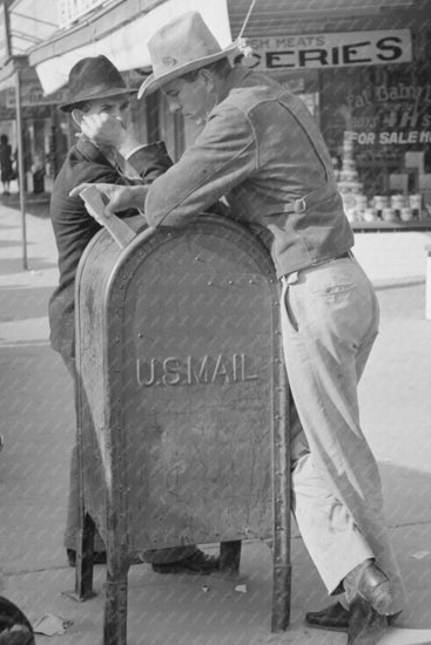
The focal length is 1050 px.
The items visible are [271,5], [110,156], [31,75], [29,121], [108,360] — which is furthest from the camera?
[29,121]

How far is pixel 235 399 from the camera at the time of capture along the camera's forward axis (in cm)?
381

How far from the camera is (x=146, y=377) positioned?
146 inches

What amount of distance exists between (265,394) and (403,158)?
10.2 meters

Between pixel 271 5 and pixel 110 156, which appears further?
pixel 271 5

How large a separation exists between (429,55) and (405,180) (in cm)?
156

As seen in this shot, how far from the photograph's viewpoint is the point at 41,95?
80.0 feet

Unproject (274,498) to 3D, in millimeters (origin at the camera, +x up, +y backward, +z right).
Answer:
(-657, -3890, 218)

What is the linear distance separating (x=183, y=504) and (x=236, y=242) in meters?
0.97

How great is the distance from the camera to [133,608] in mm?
4186

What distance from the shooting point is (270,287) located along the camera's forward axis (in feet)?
12.5

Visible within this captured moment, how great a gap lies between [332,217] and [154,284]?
0.68m

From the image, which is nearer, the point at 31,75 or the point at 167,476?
the point at 167,476

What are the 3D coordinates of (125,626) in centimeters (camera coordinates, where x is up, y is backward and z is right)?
(-109, -375, -32)

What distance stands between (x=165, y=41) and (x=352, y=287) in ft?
3.61

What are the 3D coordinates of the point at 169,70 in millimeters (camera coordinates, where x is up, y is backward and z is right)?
(876, -3667, -159)

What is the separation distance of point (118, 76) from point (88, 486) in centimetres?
166

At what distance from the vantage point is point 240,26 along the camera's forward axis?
520 inches

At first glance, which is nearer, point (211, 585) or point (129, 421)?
point (129, 421)

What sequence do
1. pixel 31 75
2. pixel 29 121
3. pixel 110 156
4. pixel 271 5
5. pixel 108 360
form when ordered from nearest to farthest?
pixel 108 360, pixel 110 156, pixel 271 5, pixel 31 75, pixel 29 121

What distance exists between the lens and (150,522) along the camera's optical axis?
377 cm

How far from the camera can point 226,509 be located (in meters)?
3.86

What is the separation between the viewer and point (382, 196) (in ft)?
43.4
